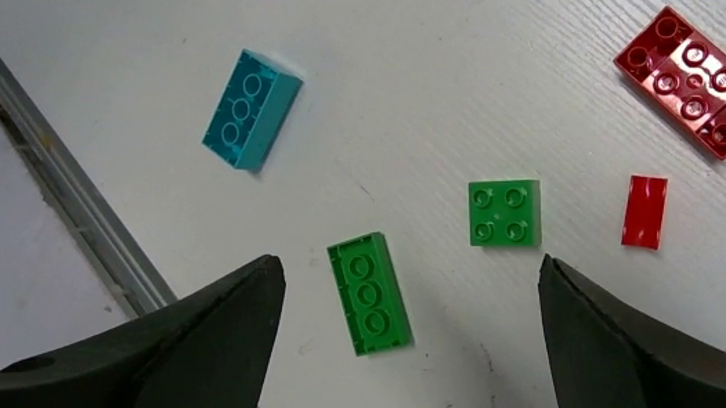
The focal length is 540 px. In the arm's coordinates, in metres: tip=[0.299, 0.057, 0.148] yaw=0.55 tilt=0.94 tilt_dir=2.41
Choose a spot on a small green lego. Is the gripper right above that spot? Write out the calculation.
Small green lego: at (505, 208)
Spot straight below the gripper: (512, 245)
Offset right in the image ≈ -0.003 m
Offset up in the image ≈ 0.017 m
Image right, in the arm's axes = (cos(yaw), sin(yaw)) = (cos(0.55), sin(0.55)) = (0.853, 0.523)
Image up, in the arm's axes = (-sin(yaw), cos(yaw)) = (-0.523, 0.853)
Move = offset right · image right + offset up · image up = -0.003 · (0.853, 0.523) + 0.017 · (-0.523, 0.853) = (-0.011, 0.013) m
New position = tip + move = (0.299, 0.057) + (-0.011, 0.013) = (0.288, 0.070) m
Length of the move = √((-0.011)² + 0.013²) = 0.017 m
Lined up (within 0.02 m)? 0.017 < 0.02, so yes
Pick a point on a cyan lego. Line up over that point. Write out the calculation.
Cyan lego: at (259, 97)
Spot straight below the gripper: (512, 245)
Offset right in the image ≈ -0.151 m
Offset up in the image ≈ 0.081 m
Image right, in the arm's axes = (cos(yaw), sin(yaw)) = (cos(0.55), sin(0.55)) = (0.853, 0.523)
Image up, in the arm's axes = (-sin(yaw), cos(yaw)) = (-0.523, 0.853)
Move = offset right · image right + offset up · image up = -0.151 · (0.853, 0.523) + 0.081 · (-0.523, 0.853) = (-0.171, -0.010) m
New position = tip + move = (0.299, 0.057) + (-0.171, -0.010) = (0.128, 0.047) m
Length of the move = √((-0.171)² + (-0.010)²) = 0.171 m
Lined up to begin with (within 0.02 m)? 0.171 ≥ 0.02, so no
